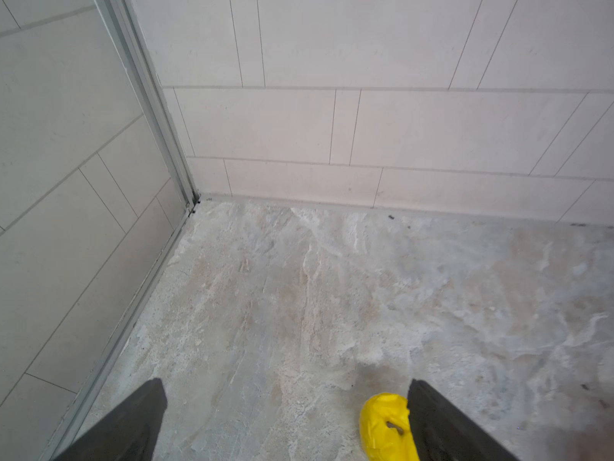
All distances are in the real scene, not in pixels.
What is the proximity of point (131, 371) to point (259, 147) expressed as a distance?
0.367 m

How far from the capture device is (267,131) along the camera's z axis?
440 mm

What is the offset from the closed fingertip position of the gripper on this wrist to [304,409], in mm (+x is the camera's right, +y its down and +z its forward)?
(4, 130, 186)

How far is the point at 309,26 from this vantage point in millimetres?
346

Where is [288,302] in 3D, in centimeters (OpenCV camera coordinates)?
(-2.8, 9.6, 36.2)

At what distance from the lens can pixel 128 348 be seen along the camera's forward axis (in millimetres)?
327

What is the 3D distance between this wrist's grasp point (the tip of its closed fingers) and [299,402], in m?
0.228

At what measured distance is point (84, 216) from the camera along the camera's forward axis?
0.312 m

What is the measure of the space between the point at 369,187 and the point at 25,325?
0.504 metres

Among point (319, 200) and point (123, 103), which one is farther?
point (319, 200)

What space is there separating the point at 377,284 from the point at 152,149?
15.97 inches

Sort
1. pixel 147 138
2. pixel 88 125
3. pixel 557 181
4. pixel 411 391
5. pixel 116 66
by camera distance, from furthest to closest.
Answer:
pixel 557 181 → pixel 147 138 → pixel 116 66 → pixel 88 125 → pixel 411 391

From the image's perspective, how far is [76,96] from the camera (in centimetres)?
29.9

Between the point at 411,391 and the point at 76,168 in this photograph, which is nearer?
the point at 411,391

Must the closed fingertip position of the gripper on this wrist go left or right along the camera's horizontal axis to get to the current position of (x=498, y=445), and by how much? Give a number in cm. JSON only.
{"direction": "right", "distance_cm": 5.5}

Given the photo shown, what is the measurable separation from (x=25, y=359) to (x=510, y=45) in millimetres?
658

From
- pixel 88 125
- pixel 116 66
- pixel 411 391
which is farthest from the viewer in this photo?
pixel 116 66

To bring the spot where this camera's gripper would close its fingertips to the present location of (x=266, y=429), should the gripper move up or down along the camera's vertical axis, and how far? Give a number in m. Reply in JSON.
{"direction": "down", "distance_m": 0.145}

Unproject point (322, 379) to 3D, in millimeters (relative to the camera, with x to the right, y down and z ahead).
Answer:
(18, 162, 299)

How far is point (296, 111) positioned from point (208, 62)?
0.147m

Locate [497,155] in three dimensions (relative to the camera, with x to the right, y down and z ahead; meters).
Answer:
(0.290, -0.106, 0.422)

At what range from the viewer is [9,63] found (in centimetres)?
23.6

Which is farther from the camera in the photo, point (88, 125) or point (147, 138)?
point (147, 138)

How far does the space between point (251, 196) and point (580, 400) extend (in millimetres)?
522

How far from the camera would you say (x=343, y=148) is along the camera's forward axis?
17.40 inches

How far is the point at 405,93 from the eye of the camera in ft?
1.267

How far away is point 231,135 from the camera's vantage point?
0.452m
